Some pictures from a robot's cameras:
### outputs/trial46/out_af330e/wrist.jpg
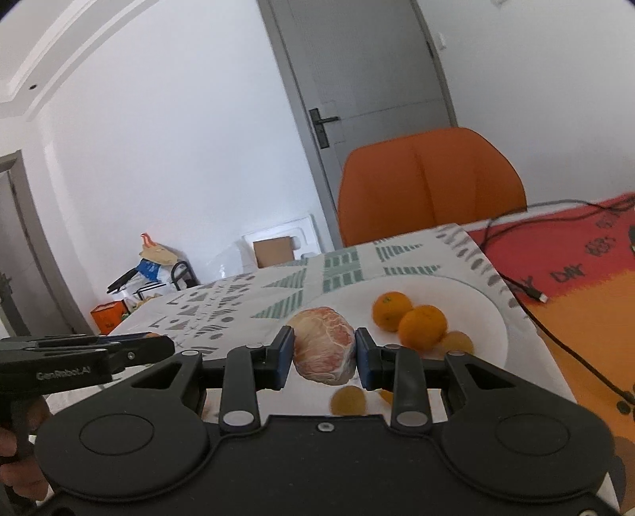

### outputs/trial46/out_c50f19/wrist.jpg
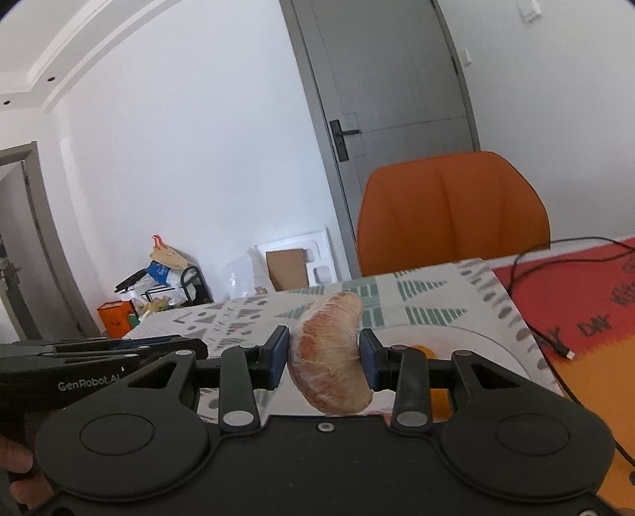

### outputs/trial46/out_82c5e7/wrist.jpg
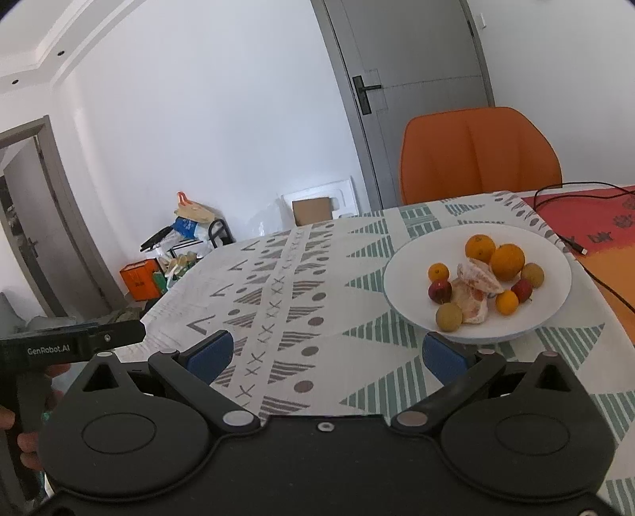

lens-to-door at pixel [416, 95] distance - 1.418 meters
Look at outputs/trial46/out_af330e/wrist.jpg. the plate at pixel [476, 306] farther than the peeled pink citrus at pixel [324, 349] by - 0.101 meters
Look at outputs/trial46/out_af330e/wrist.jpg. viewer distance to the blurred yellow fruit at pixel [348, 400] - 0.190 meters
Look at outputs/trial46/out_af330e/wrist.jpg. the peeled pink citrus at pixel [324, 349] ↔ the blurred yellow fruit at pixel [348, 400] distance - 0.095 meters
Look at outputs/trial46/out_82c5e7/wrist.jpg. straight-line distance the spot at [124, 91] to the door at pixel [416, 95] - 2.087 meters
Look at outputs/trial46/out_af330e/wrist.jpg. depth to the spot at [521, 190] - 0.579 meters
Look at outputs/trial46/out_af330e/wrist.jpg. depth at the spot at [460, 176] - 0.667 meters
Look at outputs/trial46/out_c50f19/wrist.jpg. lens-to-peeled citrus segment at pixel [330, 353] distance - 0.114 meters
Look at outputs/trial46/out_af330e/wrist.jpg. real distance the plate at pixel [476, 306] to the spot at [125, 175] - 2.236 meters
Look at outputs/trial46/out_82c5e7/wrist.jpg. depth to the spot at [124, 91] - 1.578 meters
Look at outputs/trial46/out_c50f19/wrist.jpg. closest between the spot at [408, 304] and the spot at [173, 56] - the spot at [408, 304]
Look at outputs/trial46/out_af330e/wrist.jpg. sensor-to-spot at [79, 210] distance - 1.807 meters
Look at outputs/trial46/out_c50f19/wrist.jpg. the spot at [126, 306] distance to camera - 1.980 meters
